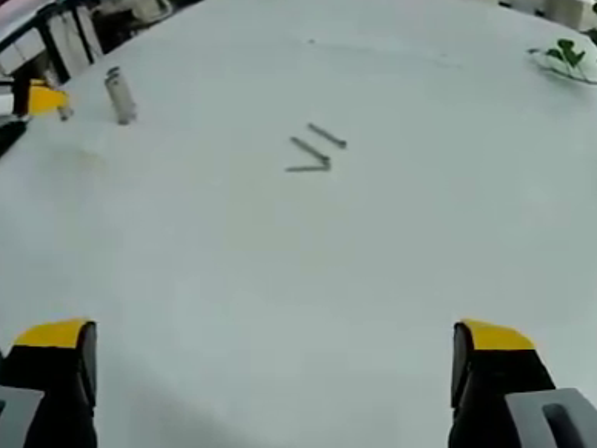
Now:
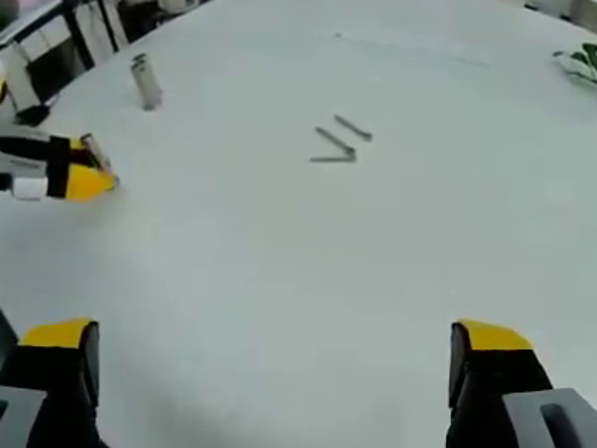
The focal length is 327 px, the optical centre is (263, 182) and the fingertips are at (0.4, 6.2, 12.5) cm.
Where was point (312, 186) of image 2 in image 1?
[290, 195]
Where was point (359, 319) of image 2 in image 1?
[344, 326]
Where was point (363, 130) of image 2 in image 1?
[338, 137]
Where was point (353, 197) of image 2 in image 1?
[332, 205]
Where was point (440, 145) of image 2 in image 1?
[417, 149]
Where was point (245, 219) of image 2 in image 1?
[223, 232]
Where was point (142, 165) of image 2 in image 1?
[119, 181]
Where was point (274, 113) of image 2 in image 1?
[249, 123]
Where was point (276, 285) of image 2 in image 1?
[258, 296]
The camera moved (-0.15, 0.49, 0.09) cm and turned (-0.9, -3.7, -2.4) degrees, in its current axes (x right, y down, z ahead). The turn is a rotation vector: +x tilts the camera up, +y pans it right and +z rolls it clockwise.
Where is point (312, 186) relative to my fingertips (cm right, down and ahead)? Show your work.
In image 1: (290, 195)
Lens distortion: small
Corrected for the turn = (290, 195) rotated by (0.9, 3.7, 2.4) degrees = (311, 192)
Parallax in y = 192 − 186 = 6 px, too small to triangulate
Depth by eye ≈ 26.5 cm
Right of the camera = (x − centre x) × depth ÷ focal length = (312 − 263) × 26.5 ÷ 327 = 4.0 cm
Down from the camera = (y − centre y) × depth ÷ focal length = (186 − 182) × 26.5 ÷ 327 = 0.3 cm
Offset = (right, down, depth) − fingertips = (4.0, 0.3, 26.5) − (0.4, 6.2, 12.5) = (3.6, -5.9, 14.0) cm
Would closing now pinch that exact spot? no
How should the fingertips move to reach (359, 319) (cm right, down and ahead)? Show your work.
In image 1: (344, 326)
Lens distortion: too large to triangulate
Depth by eye ≈ 17.9 cm
Right of the camera ≈ 5.8 cm
Down from the camera ≈ 8.2 cm
Offset = (right, down, depth) − fingertips = (5.8, 8.2, 17.9) − (0.4, 6.2, 12.5) = (5.4, 2.0, 5.4) cm
Would closing now pinch that exact spot? no
